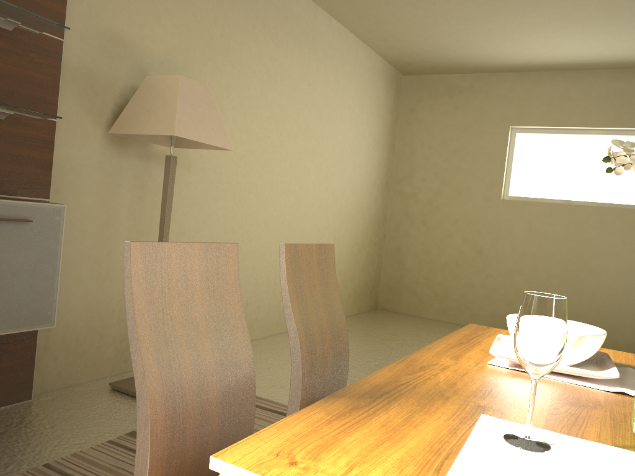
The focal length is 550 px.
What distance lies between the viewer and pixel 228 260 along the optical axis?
1.36 metres

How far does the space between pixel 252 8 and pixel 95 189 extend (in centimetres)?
195

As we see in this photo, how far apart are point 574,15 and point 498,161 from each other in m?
2.06

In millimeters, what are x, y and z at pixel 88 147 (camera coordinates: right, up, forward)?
(-1257, 500, 3025)

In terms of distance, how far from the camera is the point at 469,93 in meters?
6.56

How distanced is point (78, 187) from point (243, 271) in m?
1.68

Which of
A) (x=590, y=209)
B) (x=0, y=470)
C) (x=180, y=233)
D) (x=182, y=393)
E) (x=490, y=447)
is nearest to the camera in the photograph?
(x=490, y=447)

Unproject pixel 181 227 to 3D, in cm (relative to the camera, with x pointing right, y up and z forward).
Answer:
(-92, 7, 374)

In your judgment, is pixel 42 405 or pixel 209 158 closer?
pixel 42 405

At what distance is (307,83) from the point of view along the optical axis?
16.3ft

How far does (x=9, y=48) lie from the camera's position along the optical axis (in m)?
2.54

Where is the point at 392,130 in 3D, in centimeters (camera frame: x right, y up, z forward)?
(94, 134, 684)

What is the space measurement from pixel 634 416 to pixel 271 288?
399cm

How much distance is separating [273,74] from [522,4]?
6.88ft

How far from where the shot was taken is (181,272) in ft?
3.96

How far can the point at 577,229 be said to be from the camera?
19.6 ft

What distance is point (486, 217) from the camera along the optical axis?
21.1 feet

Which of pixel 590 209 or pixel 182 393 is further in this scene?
pixel 590 209

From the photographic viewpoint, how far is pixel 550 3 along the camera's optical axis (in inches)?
173

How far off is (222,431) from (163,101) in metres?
2.14

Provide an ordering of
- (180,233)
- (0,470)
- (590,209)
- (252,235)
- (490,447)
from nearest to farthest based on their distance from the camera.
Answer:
(490,447), (0,470), (180,233), (252,235), (590,209)

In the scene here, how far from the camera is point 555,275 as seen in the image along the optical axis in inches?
239

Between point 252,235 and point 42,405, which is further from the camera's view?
point 252,235
